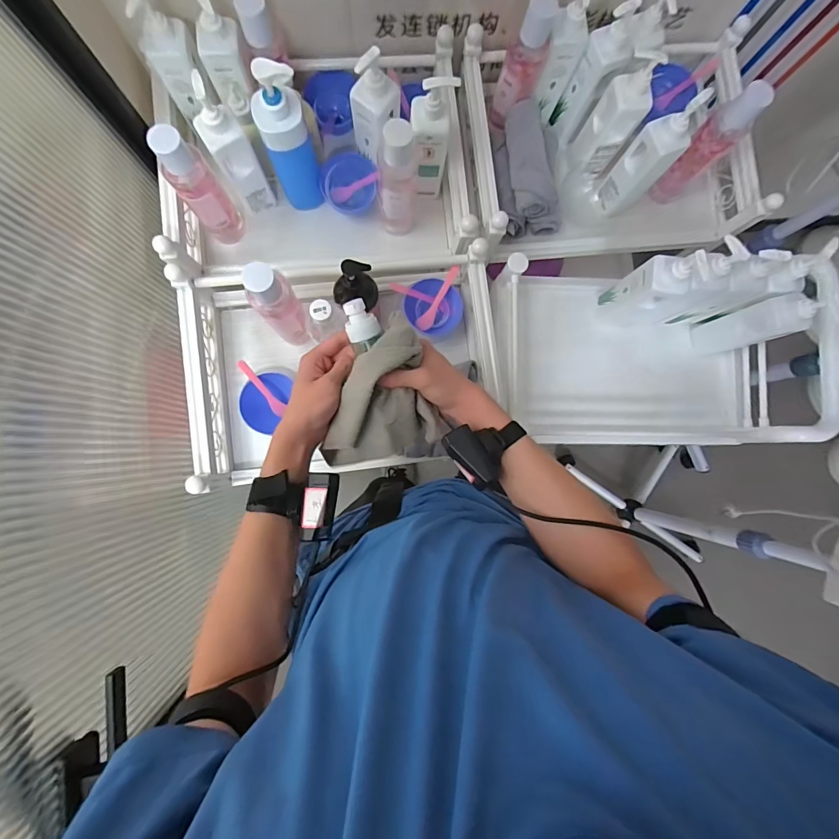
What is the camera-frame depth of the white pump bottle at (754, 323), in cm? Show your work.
Opposite edges: (691, 341), (818, 306)
Real span across the view: about 22.2 cm
Span in pixels = sqrt((818 - 691)^2 + (341 - 306)^2) = 132 px
Focal length: about 410 px
Depth = focal length * real span / span in pixels = 410 * 22.2 / 132 = 69.0 cm
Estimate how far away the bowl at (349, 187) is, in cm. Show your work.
Opposite edges: (349, 150), (349, 215)
Real span across the view: about 11.7 cm
Span in pixels = 215 - 150 = 65 px
Depth = focal length * real span / span in pixels = 410 * 11.7 / 65 = 73.8 cm
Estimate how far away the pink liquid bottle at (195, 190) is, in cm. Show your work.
Opposite edges: (151, 126), (238, 240)
Real span across the view: about 22.4 cm
Span in pixels = sqrt((238 - 151)^2 + (240 - 126)^2) = 143 px
Depth = focal length * real span / span in pixels = 410 * 22.4 / 143 = 64.2 cm
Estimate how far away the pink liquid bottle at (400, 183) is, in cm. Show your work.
Opposite edges: (397, 118), (397, 234)
Real span across the view: about 18.9 cm
Span in pixels = 234 - 118 = 116 px
Depth = focal length * real span / span in pixels = 410 * 18.9 / 116 = 66.8 cm
